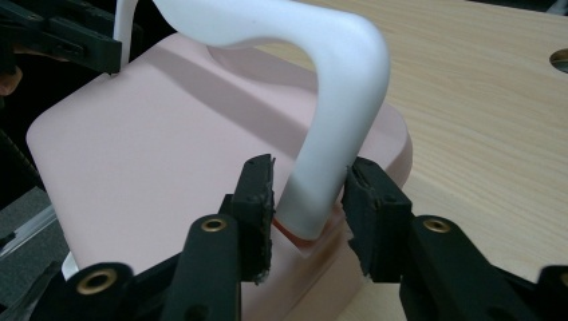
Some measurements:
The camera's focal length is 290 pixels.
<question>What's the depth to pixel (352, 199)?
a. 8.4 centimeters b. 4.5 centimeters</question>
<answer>a.</answer>
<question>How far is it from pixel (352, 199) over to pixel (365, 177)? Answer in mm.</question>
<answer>8 millimeters</answer>
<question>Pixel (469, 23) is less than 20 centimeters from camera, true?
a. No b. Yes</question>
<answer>a.</answer>
